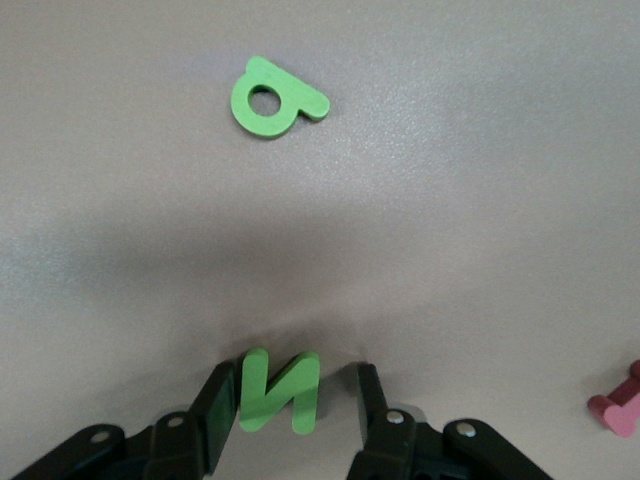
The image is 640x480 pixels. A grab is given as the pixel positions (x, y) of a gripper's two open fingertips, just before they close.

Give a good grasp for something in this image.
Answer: [[214, 387], [345, 388]]

